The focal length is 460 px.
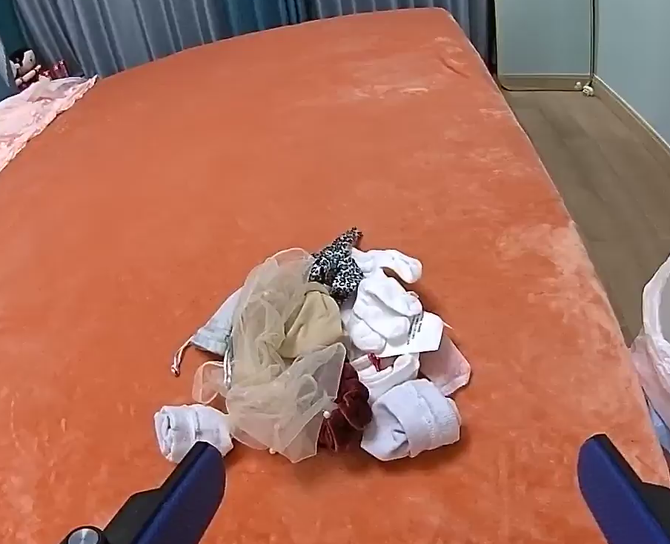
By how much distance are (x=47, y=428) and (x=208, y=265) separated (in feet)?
0.891

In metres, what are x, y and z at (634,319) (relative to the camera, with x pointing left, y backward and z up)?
(-0.696, -0.899, -0.102)

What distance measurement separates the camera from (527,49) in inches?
72.97

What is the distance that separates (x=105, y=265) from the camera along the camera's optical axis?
0.593m

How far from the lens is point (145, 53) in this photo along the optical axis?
6.524 ft

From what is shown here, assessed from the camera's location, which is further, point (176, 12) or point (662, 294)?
point (176, 12)

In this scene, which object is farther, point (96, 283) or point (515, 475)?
point (96, 283)

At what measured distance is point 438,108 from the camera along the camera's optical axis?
0.733 meters

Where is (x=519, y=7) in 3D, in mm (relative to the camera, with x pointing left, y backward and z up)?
(-795, -1728, 1251)

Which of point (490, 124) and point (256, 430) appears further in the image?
point (490, 124)

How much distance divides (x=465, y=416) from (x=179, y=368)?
0.275 m

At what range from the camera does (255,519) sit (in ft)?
0.984

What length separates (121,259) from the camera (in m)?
0.596

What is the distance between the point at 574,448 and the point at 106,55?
8.334 ft

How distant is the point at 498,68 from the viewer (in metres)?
1.925

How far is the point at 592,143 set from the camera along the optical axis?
4.846 feet

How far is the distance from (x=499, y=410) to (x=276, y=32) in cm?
148.9

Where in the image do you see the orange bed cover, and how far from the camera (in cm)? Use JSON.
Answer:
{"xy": [264, 140], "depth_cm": 75.8}
